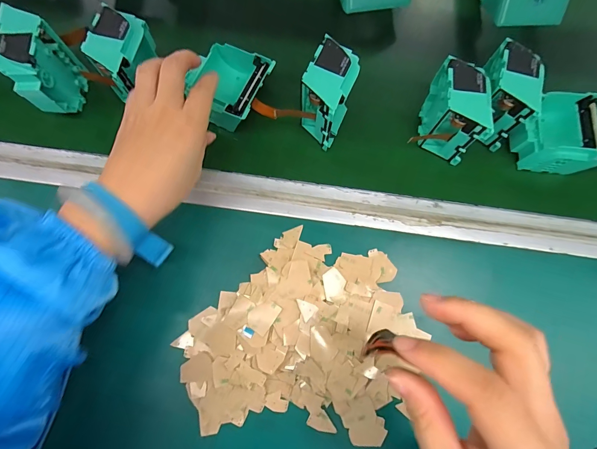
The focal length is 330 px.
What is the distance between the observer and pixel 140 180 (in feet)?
0.789

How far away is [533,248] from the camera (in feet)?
1.053

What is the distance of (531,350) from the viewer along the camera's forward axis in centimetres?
14.8

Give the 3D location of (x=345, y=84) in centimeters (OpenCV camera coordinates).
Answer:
(4.2, -12.2, 28.7)

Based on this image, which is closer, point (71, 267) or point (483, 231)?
point (71, 267)

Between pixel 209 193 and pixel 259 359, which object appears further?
pixel 209 193

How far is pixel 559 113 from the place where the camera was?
0.341 m

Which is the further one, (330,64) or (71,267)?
(330,64)

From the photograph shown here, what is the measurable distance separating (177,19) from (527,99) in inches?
15.11

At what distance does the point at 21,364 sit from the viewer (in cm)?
19.4

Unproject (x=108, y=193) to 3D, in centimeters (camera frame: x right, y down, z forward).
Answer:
(-13.3, -2.2, 23.4)

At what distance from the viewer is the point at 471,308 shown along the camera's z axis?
0.525 feet

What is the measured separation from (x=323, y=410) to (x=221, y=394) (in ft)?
0.289

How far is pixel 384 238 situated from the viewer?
1.067 ft

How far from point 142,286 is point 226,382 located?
4.69 inches

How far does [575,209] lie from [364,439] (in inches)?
13.33

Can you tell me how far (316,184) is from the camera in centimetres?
33.6

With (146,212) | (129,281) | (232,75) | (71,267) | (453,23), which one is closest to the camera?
(71,267)

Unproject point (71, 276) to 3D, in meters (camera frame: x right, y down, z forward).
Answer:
(-0.138, 0.031, 0.204)

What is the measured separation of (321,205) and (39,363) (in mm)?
243

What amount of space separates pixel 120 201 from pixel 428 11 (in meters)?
0.416

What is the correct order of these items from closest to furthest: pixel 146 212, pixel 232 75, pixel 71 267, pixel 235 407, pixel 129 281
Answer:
pixel 71 267
pixel 146 212
pixel 235 407
pixel 129 281
pixel 232 75

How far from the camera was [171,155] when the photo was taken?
0.818ft
